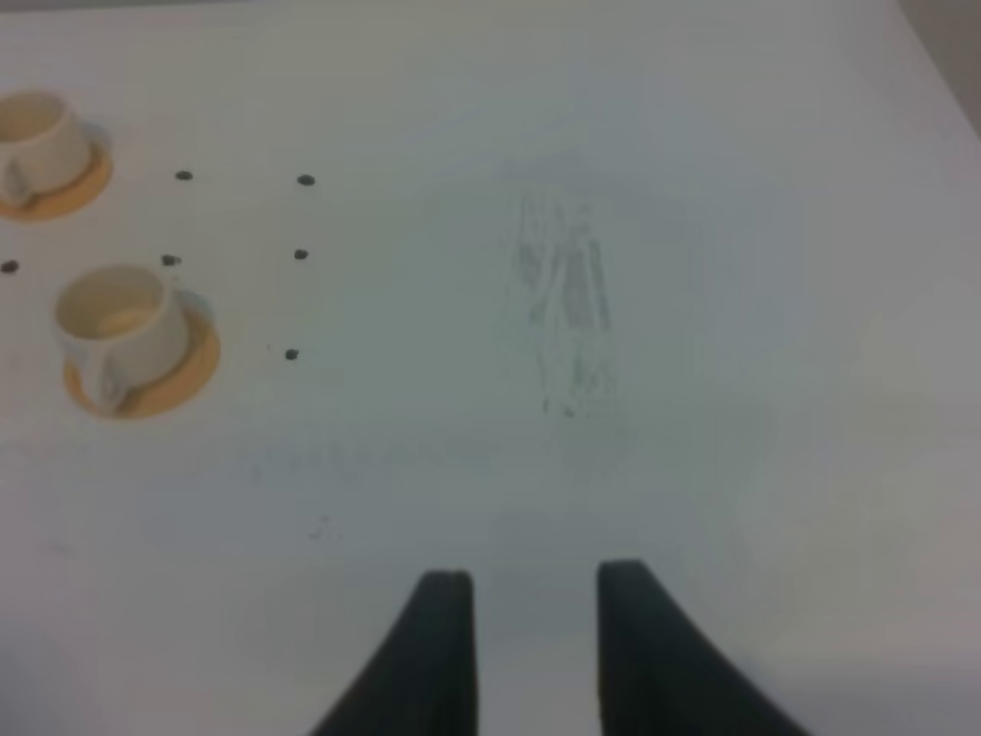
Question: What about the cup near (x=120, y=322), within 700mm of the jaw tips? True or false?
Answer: True

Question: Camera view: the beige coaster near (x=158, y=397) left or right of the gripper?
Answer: I'm going with left.

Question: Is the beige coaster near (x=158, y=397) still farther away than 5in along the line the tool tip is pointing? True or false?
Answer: True

